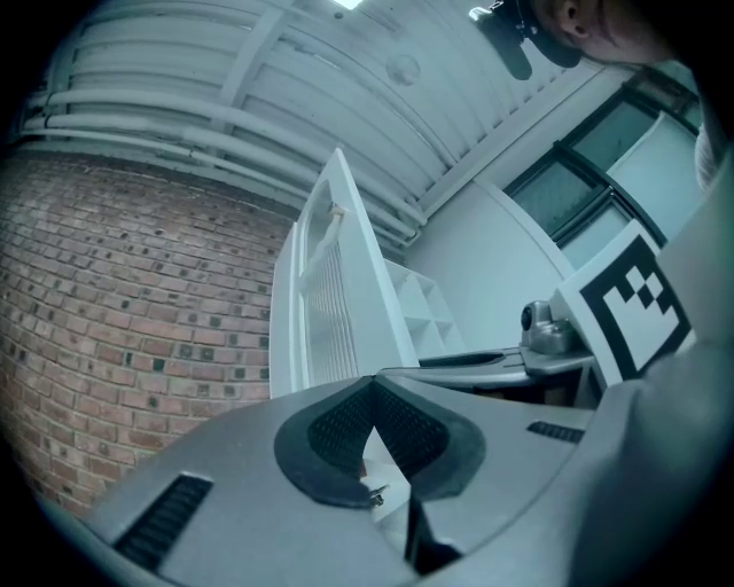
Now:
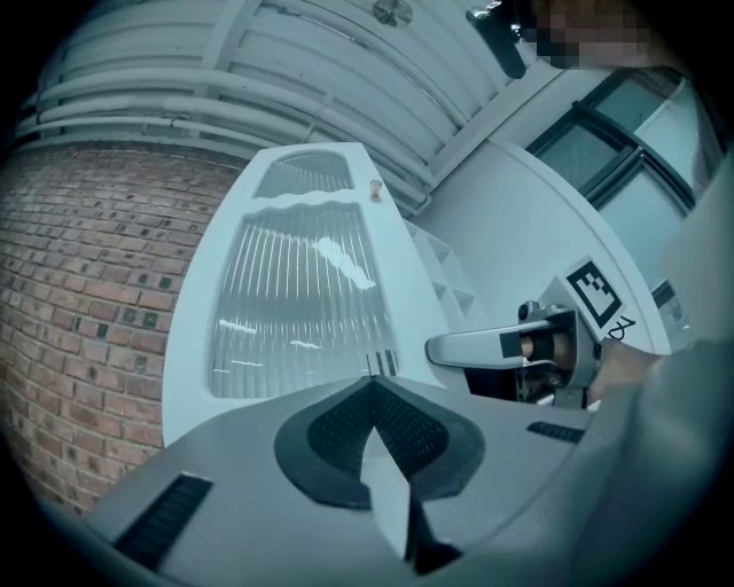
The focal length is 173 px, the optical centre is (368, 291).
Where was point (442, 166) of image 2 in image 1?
[430, 204]
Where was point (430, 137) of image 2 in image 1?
[422, 176]
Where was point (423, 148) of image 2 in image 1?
[416, 187]
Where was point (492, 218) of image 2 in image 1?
[471, 254]
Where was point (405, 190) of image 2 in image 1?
[396, 225]
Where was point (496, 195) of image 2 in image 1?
[475, 234]
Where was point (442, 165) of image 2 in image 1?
[430, 203]
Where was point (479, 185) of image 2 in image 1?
[462, 223]
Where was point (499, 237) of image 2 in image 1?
[476, 271]
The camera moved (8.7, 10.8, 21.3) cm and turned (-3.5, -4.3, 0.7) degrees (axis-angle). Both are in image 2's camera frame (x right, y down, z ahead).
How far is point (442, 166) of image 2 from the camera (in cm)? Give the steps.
In image 1: (430, 204)
Lens distortion: too large to triangulate
Depth ≈ 122.6 cm
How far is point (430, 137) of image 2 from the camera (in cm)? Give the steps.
In image 1: (422, 176)
Lens distortion: too large to triangulate
Depth ≈ 114.0 cm
